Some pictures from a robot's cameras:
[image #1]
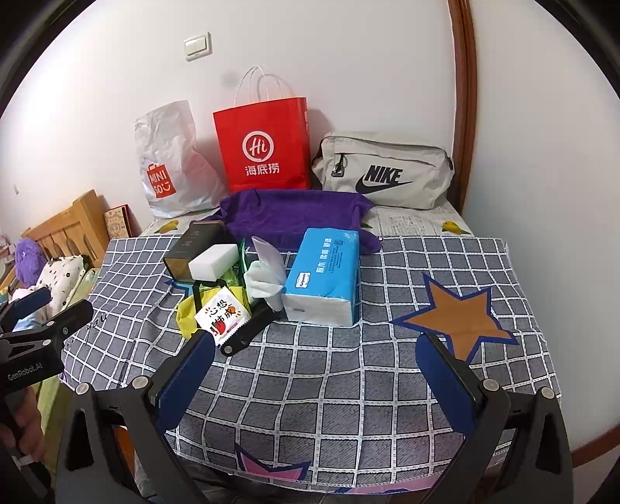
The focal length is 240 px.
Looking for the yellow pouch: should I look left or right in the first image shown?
left

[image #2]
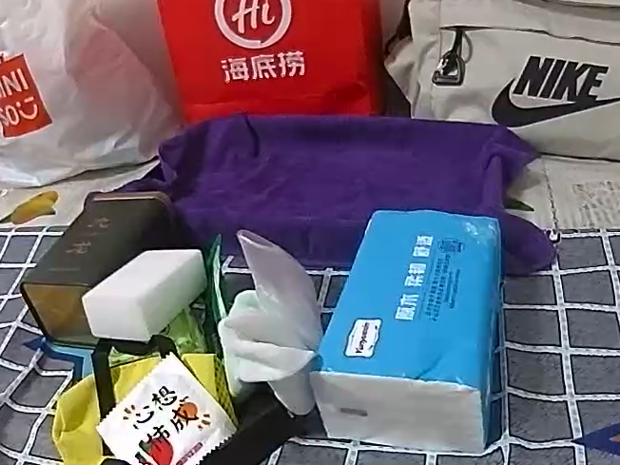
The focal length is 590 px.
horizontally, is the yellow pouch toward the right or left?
left

